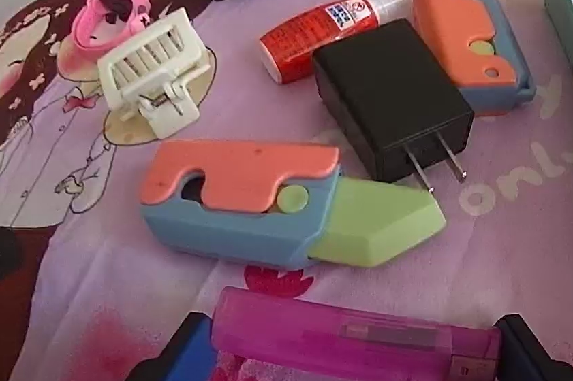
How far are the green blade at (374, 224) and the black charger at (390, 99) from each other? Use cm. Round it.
4cm.

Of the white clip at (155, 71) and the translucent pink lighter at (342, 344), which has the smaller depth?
The translucent pink lighter.

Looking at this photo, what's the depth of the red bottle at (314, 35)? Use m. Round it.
0.17m.

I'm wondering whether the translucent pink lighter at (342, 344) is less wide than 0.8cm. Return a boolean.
False

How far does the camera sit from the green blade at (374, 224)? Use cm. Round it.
12cm.

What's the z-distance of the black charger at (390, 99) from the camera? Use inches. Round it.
5in.

